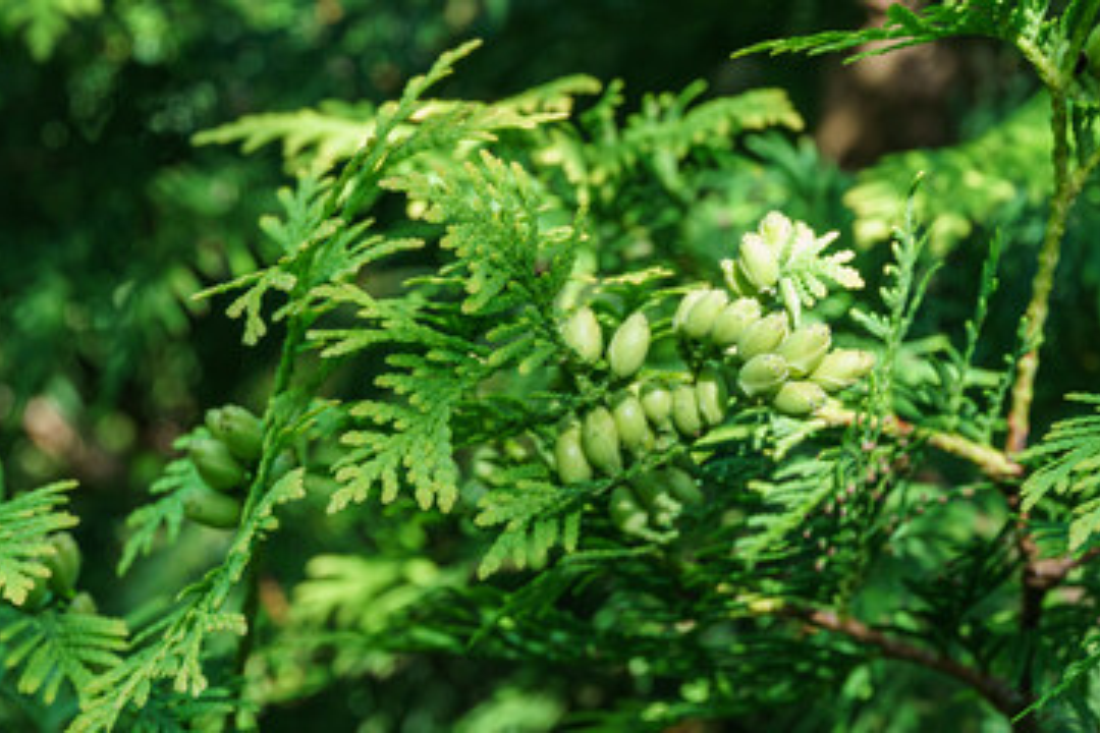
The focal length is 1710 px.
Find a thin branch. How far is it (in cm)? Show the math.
Location: (921, 658)
Edges: (786, 609), (1025, 703)
Span in pixels = √((1025 − 786)² + (703 − 609)²) = 257 px
Real span ≈ 5.5 cm
Depth = focal length × real span ÷ span in pixels = 1710 × 5.5 ÷ 257 = 36.6 cm
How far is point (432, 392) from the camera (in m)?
0.323
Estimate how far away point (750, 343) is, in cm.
31.7
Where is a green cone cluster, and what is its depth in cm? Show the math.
Location: (762, 358)
Edges: (673, 331), (863, 374)
Span in pixels = √((863 − 673)² + (374 − 331)²) = 195 px
Real span ≈ 3.6 cm
Depth = focal length × real span ÷ span in pixels = 1710 × 3.6 ÷ 195 = 31.6 cm
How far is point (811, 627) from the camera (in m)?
0.375
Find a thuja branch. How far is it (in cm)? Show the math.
Location: (936, 441)
Edges: (820, 410), (1022, 468)
Span in pixels = √((1022 − 820)² + (468 − 410)²) = 210 px
Real span ≈ 4.2 cm
Depth = focal length × real span ÷ span in pixels = 1710 × 4.2 ÷ 210 = 34.2 cm
